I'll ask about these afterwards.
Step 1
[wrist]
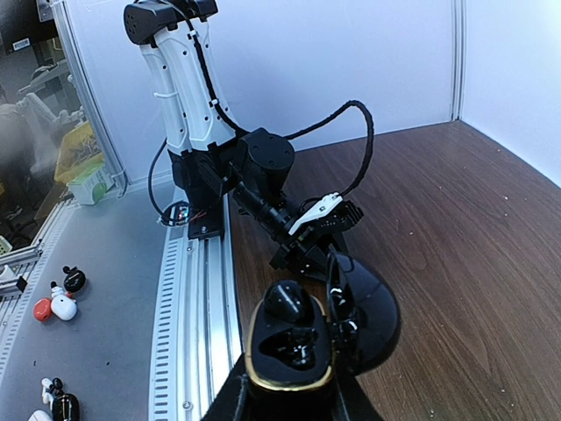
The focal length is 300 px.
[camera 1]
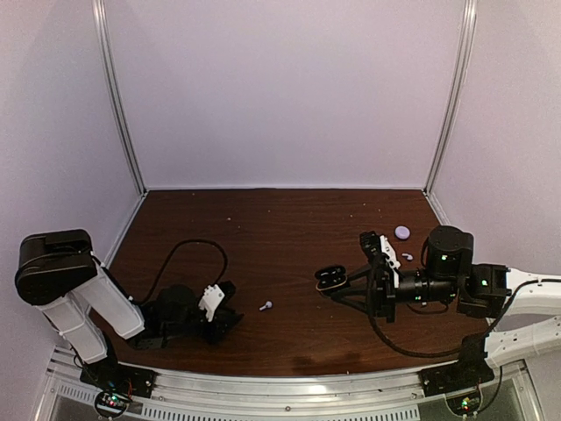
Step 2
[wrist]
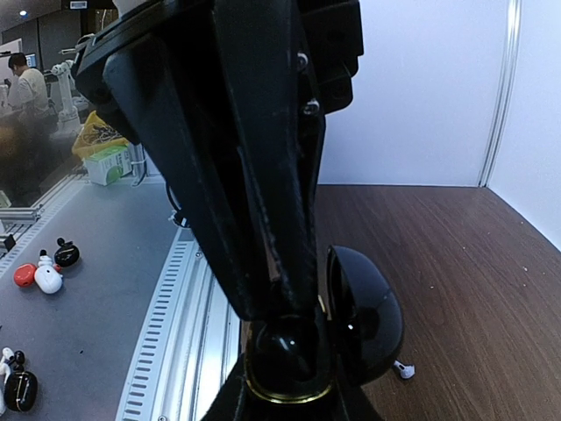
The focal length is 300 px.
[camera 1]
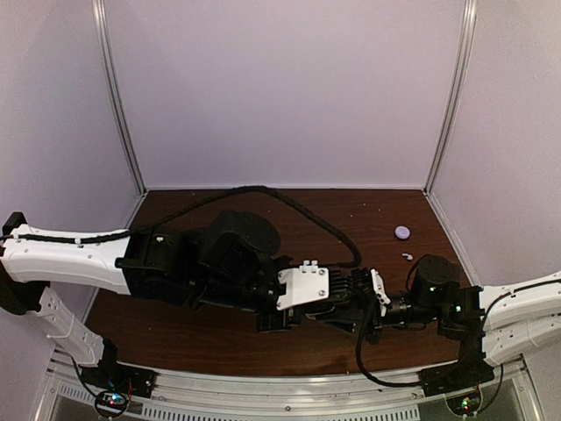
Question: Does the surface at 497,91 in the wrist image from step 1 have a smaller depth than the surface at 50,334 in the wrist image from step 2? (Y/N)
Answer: N

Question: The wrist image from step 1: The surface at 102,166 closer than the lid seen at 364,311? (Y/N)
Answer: N

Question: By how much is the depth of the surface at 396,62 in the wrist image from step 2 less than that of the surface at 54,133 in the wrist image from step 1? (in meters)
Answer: 0.346 m

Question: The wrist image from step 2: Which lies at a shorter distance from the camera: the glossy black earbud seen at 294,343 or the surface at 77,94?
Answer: the glossy black earbud seen at 294,343

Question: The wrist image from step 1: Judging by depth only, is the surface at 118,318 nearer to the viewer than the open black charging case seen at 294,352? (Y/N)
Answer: N

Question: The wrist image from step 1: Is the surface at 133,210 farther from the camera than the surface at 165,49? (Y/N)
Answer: Y

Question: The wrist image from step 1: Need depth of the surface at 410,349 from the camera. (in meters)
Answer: approximately 0.304 m

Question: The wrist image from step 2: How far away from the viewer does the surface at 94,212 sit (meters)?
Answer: approximately 0.568 m

